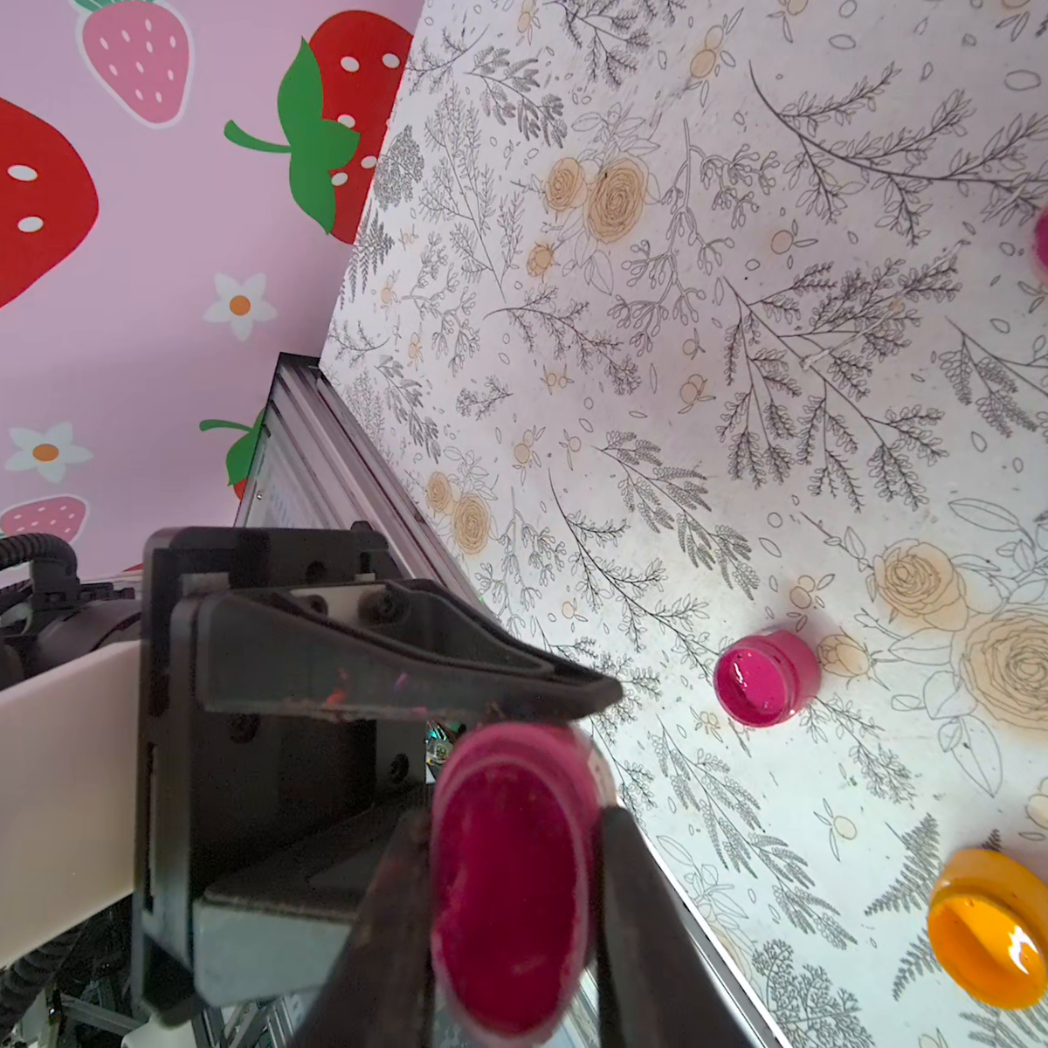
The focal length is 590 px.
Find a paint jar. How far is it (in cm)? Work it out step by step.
Location: (997, 919)
Endpoints: (965, 989), (1026, 867)
Size in the image = √((1026 - 965)² + (989 - 867)²) = 136 px
Actual size ≈ 4.1 cm
Depth = focal length · actual size / size in the image = 590 · 4.1 / 136 = 17.8 cm
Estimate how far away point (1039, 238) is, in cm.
18.4
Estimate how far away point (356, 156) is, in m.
0.519
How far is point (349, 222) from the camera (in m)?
0.551
